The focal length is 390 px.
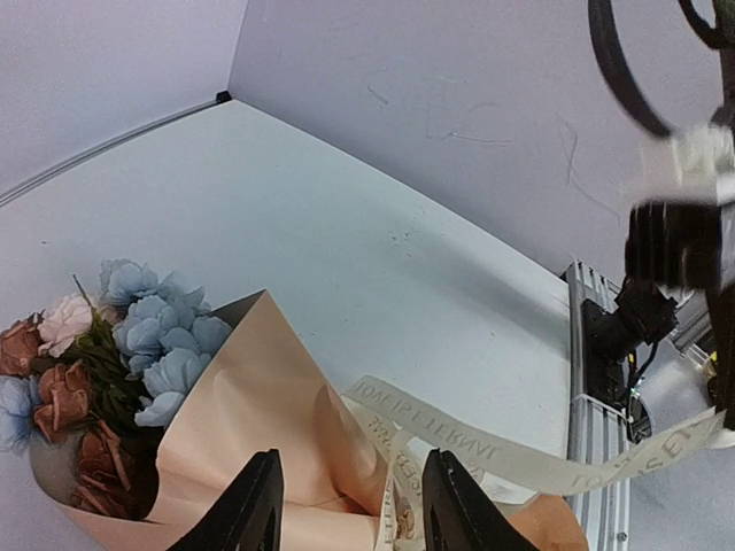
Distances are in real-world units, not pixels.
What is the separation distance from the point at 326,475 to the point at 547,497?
0.567 feet

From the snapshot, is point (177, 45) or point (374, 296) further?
point (177, 45)

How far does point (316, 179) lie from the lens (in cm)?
56.7

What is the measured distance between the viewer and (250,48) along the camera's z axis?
2.102 feet

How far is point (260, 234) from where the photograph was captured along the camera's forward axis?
0.45 meters

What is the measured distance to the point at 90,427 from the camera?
0.642 ft

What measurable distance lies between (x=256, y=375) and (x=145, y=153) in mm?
431

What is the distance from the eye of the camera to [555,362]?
1.513ft

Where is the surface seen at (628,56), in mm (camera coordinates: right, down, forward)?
(391, -306, 413)

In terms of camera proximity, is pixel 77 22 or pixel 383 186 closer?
pixel 77 22

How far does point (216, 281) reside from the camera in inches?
14.82

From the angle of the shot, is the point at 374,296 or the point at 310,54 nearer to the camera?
the point at 374,296

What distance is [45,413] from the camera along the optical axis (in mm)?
181

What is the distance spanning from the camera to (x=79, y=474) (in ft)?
0.57

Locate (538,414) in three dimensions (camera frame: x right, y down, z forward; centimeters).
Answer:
(20.3, 16.5, 38.9)

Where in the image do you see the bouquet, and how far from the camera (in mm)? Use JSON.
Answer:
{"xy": [264, 402], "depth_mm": 205}

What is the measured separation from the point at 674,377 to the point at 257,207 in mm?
742

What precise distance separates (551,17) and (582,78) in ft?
0.33
